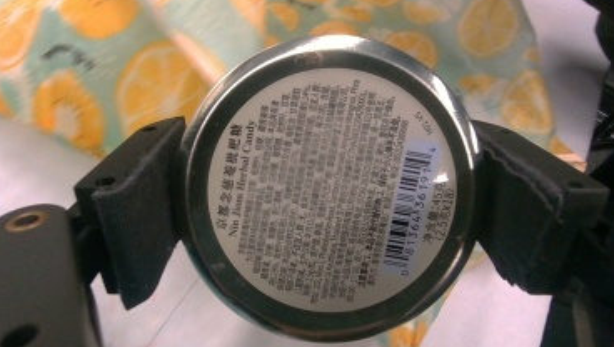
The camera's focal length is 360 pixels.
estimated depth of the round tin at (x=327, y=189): 7.2 cm.
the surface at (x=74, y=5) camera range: 18.7 cm.
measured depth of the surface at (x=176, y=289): 20.9 cm.
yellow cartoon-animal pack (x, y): Not in this picture.
